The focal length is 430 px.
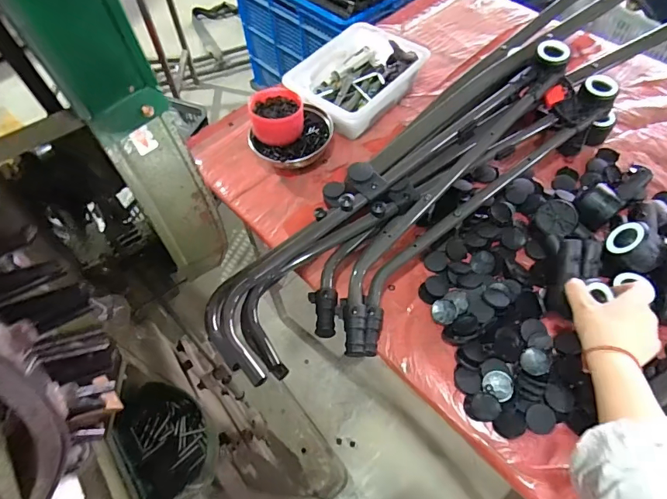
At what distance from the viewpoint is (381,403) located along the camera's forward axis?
135.0 centimetres

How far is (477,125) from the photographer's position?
0.675 meters

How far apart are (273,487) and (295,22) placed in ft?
5.069

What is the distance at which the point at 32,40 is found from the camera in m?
0.343

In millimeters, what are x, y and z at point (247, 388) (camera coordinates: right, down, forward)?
(-253, 411, 1277)

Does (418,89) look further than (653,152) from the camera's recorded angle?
Yes

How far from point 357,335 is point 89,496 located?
329 millimetres

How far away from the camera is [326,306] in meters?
0.559

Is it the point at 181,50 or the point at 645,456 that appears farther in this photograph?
the point at 181,50

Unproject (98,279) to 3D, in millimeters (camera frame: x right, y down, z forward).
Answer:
(-323, 41, 594)

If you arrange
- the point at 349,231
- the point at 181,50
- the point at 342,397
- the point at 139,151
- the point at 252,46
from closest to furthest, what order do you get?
the point at 139,151
the point at 349,231
the point at 342,397
the point at 252,46
the point at 181,50

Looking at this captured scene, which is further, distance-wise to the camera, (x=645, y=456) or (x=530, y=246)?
(x=530, y=246)

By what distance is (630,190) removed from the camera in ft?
2.048

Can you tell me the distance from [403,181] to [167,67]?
5.538ft

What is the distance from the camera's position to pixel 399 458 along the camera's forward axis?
1262 millimetres

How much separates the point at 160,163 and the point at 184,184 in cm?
3.5

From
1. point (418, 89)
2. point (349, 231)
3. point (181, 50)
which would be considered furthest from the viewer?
point (181, 50)

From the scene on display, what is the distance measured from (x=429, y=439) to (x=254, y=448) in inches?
20.32

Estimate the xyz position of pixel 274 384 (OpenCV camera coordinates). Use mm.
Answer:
(-182, 416, 1327)

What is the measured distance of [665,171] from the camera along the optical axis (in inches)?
28.96

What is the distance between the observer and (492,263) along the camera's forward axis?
0.634 meters

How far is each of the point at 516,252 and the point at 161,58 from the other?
1.773m

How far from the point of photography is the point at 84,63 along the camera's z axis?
1.267 ft
